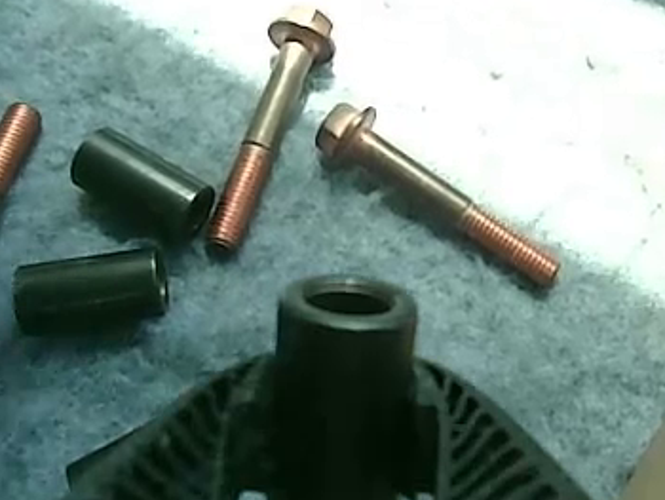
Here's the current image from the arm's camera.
**Could you estimate how far point <238, 261> is from the camera in centimeters? Digits only.**
23.0

**Quick one: depth of point <97, 299> in centimeters? Digits only.**
21.2

**Estimate the distance between the camera and point <578, 194>. In centimeters, please. Digits only.**
24.0

